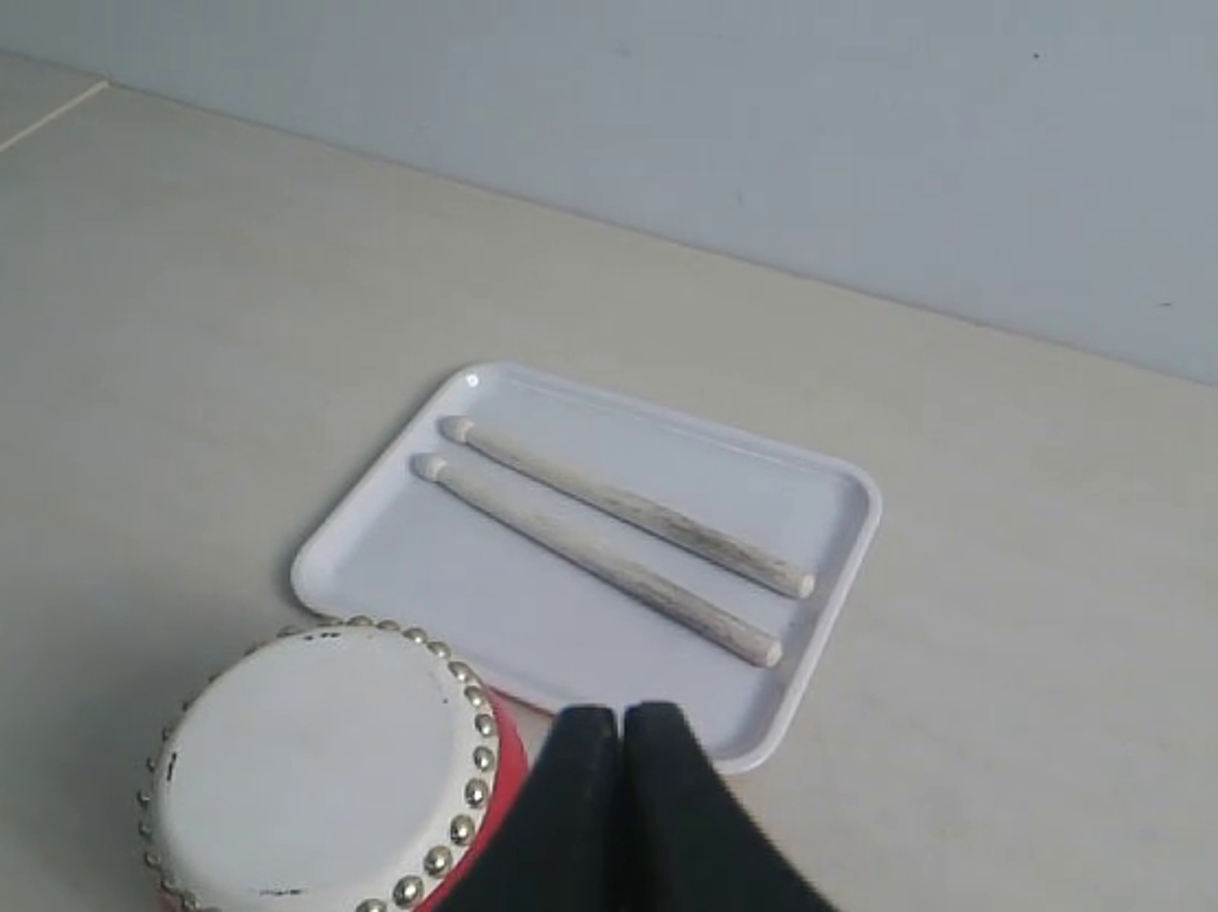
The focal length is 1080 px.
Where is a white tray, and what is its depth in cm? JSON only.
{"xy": [410, 554], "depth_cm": 57.1}
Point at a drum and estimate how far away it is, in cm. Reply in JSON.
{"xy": [326, 792], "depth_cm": 36.9}
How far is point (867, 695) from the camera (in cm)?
49.5
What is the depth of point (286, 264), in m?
0.755
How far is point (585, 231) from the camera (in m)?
0.758
